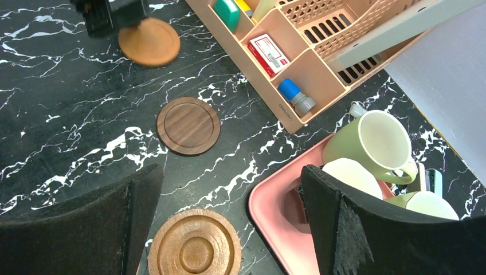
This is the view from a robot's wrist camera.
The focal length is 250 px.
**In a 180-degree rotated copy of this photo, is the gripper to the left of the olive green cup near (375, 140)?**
No

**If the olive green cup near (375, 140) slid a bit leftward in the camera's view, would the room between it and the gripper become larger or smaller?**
Smaller

